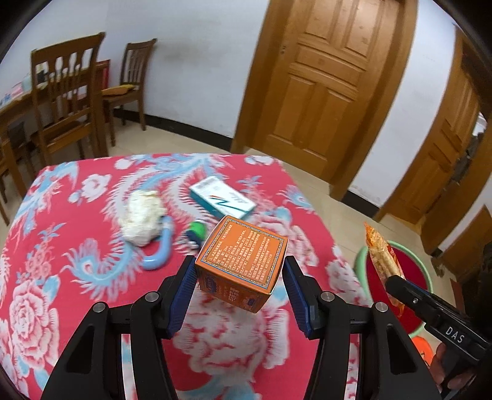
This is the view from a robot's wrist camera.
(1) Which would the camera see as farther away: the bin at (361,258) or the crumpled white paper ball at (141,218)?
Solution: the bin
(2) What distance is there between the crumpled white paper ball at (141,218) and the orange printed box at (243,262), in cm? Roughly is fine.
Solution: 14 centimetres
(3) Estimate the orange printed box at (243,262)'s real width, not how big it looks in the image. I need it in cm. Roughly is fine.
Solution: 5 centimetres
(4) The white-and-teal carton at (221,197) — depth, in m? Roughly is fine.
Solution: 0.27 metres
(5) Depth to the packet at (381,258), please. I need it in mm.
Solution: 140 millimetres
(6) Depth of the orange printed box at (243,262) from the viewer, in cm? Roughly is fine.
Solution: 11 centimetres
